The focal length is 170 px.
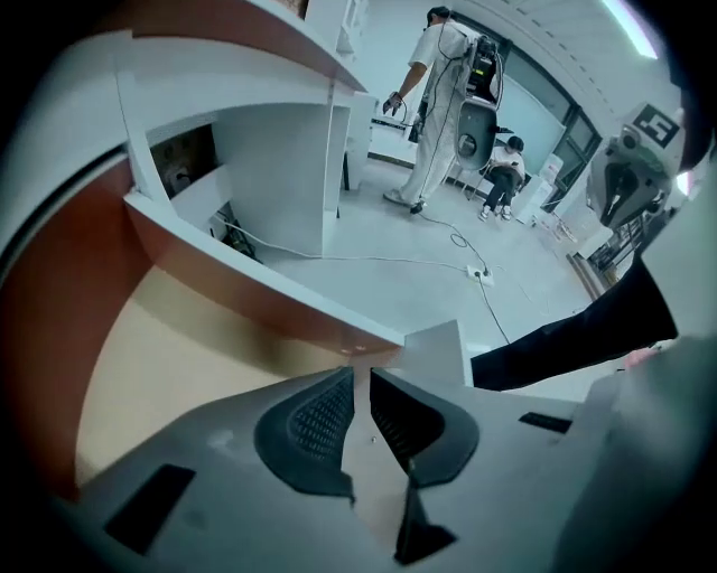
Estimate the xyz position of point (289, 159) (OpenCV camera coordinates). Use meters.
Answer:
(-0.239, -0.419, 0.460)

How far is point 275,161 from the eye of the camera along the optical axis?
465mm

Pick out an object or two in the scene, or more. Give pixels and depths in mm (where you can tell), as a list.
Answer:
- seated person [503, 180]: 1331 mm
- standing person [433, 112]
- open drawer [167, 369]

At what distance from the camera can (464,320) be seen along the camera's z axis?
78.8cm

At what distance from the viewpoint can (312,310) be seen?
0.120 metres

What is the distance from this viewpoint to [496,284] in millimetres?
1007

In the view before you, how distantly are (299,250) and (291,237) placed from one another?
7.9 cm

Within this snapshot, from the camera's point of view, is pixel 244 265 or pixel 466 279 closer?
pixel 244 265

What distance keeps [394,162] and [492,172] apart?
130.0 cm

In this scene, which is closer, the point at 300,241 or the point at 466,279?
the point at 300,241

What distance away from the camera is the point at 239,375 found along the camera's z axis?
0.423 ft

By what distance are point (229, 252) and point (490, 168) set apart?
104.48 inches

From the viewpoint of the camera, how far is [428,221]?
50.61 inches

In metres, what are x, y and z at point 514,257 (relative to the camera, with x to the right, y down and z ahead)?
(1.482, -0.269, 1.305)

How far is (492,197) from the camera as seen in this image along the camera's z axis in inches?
59.79

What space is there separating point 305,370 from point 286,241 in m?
0.723

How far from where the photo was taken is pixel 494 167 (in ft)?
4.915
